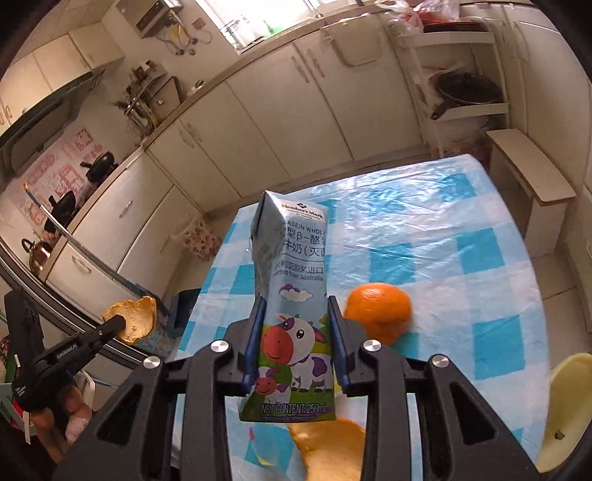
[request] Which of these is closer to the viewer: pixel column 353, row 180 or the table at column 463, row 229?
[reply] the table at column 463, row 229
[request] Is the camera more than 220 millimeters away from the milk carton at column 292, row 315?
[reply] nope
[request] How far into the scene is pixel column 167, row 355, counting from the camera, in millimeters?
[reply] 924 millimeters
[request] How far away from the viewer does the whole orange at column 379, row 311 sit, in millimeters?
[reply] 195 millimeters
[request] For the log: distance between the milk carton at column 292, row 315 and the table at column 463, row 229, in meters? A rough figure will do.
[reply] 0.24 meters
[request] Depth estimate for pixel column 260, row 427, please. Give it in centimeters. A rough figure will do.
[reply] 19 centimeters
